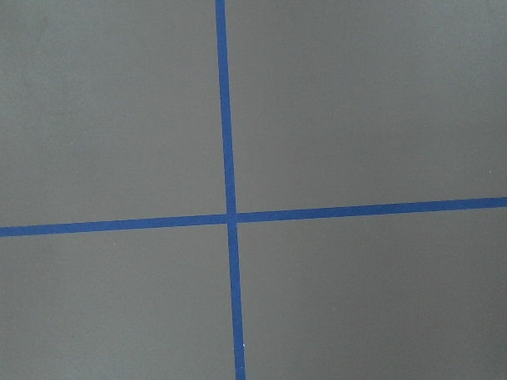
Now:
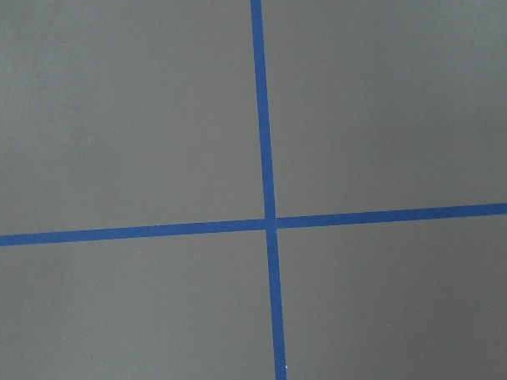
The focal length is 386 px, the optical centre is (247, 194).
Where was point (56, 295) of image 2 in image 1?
[41, 281]
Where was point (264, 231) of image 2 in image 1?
[225, 225]
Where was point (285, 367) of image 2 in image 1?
[243, 345]
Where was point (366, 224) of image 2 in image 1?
[316, 219]
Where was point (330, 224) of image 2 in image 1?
[284, 219]
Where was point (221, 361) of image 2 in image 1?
[186, 340]
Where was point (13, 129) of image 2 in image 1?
[4, 133]
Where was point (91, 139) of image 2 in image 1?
[73, 142]
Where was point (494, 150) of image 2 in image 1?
[431, 153]
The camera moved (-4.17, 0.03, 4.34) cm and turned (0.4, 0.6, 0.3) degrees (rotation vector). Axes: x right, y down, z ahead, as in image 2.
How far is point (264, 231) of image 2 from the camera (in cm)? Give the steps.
Match in image 1: (225, 225)
Lens distortion: small
Corrected for the turn = (225, 225) rotated by (-0.4, -0.6, -0.3) degrees = (221, 228)
Parallax in x = 221 - 264 = -43 px
Pixels from centre = 221 - 247 = -26 px
Depth = (focal length * move right - pixels from centre * move ahead) / parallax = (386 * (-4.17) - (-26) * 4.34) / (-43) = (-1609.62 - (-112.84)) / (-43) = -1496.78 / (-43) = 34.8 cm
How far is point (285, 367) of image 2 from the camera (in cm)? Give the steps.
Match in image 1: (243, 345)
Lens distortion: small
Corrected for the turn = (243, 345) rotated by (-0.4, -0.6, -0.3) degrees = (240, 348)
Parallax in x = 240 - 285 = -45 px
Pixels from centre = 240 - 247 = -7 px
Depth = (focal length * move right - pixels from centre * move ahead) / parallax = (386 * (-4.17) - (-7) * 4.34) / (-45) = (-1609.62 - (-30.38)) / (-45) = -1579.24 / (-45) = 35.1 cm
